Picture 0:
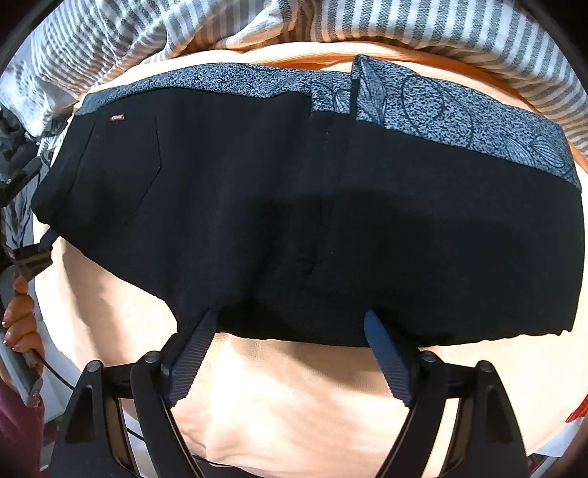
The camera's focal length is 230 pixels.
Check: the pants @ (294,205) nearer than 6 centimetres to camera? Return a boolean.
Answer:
false
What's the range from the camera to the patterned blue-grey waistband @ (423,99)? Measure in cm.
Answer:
10.1 centimetres
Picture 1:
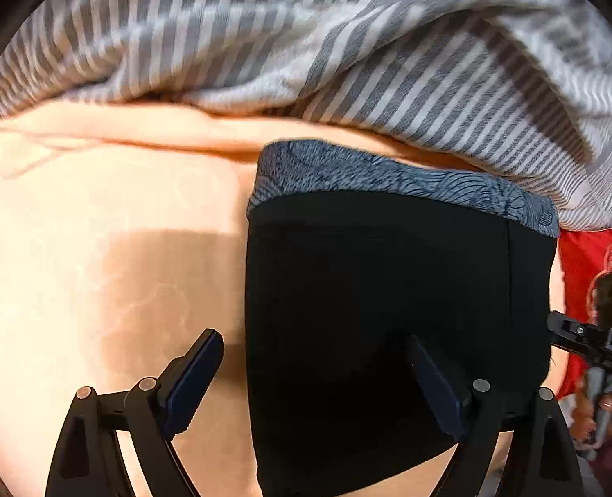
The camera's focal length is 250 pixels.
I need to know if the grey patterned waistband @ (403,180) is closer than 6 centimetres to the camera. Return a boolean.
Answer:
false
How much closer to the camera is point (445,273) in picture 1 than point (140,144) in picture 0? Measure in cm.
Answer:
4.3 centimetres
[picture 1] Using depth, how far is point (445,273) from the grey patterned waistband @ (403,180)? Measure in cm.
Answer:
5.3 centimetres
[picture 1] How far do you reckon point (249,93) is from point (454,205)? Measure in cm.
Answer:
13.0 centimetres
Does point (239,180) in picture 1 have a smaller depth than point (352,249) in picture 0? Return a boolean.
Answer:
false
